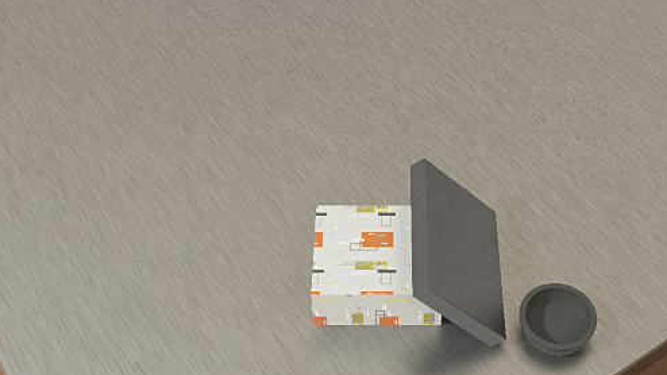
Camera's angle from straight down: 39°
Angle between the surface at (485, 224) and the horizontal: 48°
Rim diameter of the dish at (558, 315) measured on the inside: 2 inches
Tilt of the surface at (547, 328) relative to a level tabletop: 0°
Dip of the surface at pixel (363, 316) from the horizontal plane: 90°
